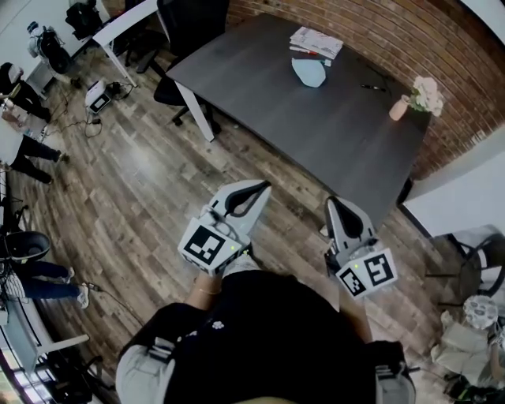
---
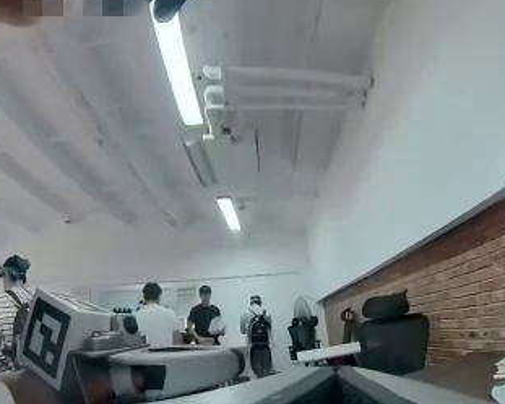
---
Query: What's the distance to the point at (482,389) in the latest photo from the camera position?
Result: 0.37 m
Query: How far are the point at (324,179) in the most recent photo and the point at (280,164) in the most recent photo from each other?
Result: 0.72 m
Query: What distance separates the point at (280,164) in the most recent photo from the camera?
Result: 3.61 m
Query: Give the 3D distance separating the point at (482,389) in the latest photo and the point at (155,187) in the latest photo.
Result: 4.69 m
